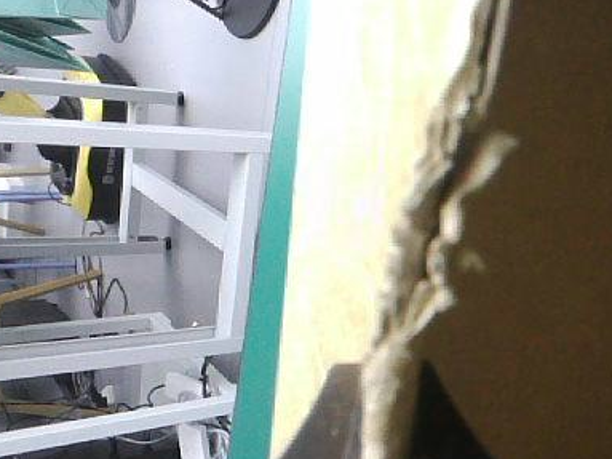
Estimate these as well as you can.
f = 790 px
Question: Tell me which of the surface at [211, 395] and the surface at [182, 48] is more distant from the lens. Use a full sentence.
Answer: In this photo, of the surface at [211, 395] and the surface at [182, 48], the more distant one is the surface at [182, 48].

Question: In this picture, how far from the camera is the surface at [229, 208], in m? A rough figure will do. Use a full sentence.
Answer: The surface at [229, 208] sits 2.3 m from the camera.

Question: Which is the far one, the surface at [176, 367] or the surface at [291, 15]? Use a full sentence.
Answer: Between the surface at [176, 367] and the surface at [291, 15], the one lying at greater depth is the surface at [176, 367].

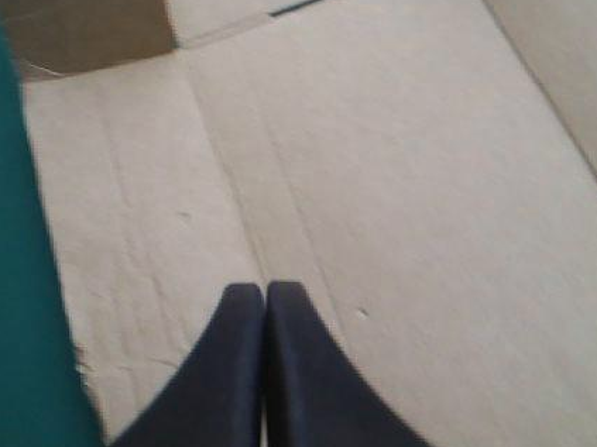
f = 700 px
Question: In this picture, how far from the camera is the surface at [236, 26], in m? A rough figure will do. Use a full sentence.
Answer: The surface at [236, 26] sits 0.4 m from the camera.

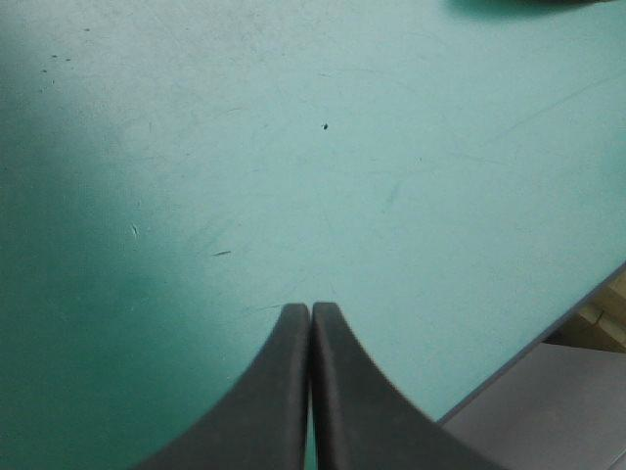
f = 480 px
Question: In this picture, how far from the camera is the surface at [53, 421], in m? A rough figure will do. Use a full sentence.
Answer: The surface at [53, 421] sits 0.2 m from the camera.

